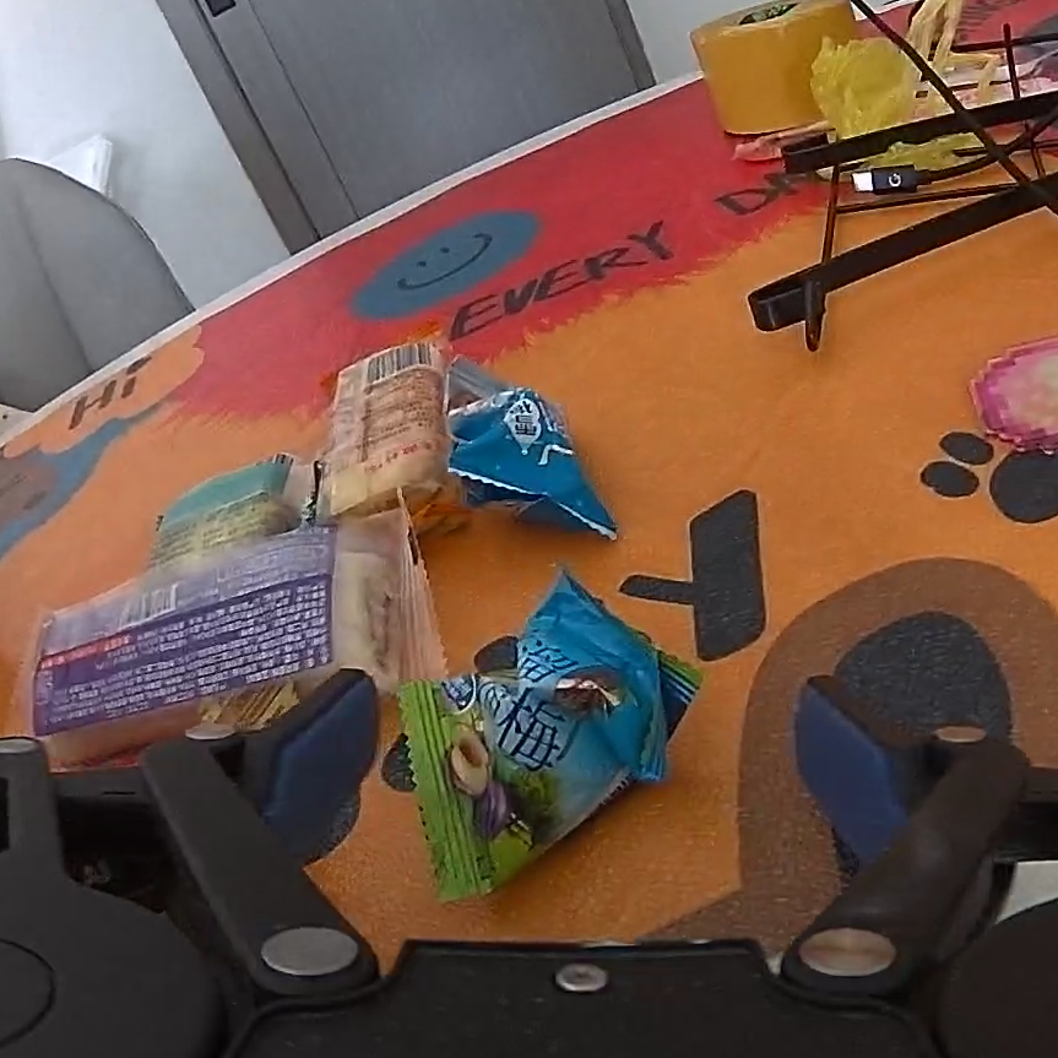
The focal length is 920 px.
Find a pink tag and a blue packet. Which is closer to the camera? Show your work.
Pink tag: at (1056, 392), depth ≈ 20.3 cm
Blue packet: at (517, 752), depth ≈ 14.1 cm
Comparison: 14.1 < 20.3
Answer: blue packet
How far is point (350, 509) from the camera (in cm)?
23.9
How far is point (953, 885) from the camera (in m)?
0.064
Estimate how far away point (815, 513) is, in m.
0.207
